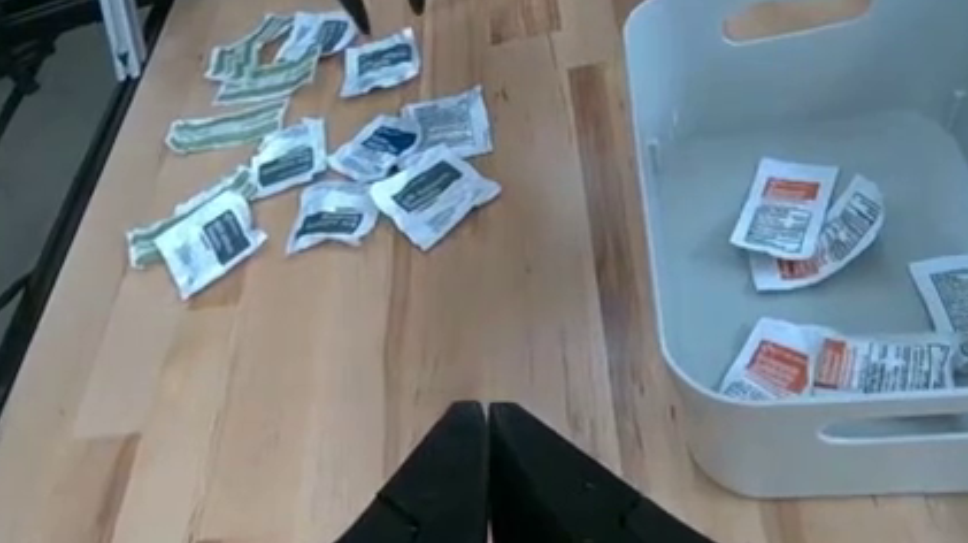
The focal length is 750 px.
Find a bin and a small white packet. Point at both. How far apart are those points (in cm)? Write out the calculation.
Bin: at (902, 95), depth ≈ 32.3 cm
Small white packet: at (438, 187), depth ≈ 39.1 cm
Gap in the image plane ≈ 20.4 cm
Depth gap = 39.1 - 32.3 = 6.8 cm
Straight-line distance = √(gap in the image plane² + depth gap²) = √(20.4² + 6.8²) = 21.5 cm
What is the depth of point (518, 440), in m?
0.089
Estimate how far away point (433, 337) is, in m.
0.338
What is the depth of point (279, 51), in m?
0.521
